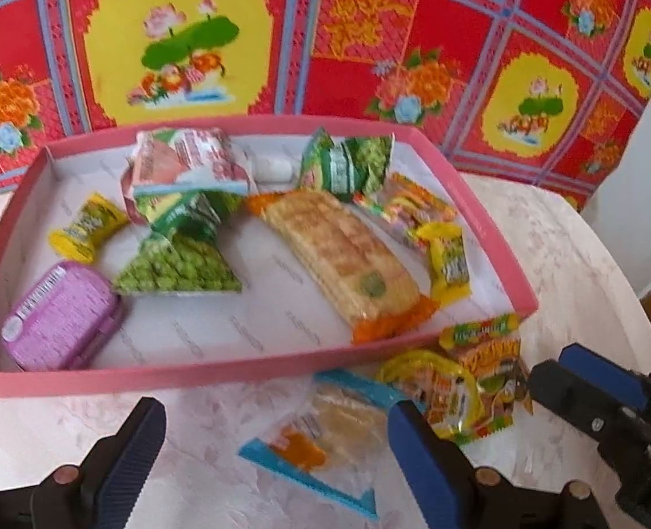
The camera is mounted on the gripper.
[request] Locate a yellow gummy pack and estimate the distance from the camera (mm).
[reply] (472,383), 131 millimeters
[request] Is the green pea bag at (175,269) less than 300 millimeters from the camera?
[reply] yes
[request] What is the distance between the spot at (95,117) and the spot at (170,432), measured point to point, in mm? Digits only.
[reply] 204
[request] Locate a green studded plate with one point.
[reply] no green studded plate visible
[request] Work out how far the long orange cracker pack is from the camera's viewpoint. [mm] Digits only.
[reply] 164
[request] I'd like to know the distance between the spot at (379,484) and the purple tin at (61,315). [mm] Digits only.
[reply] 156
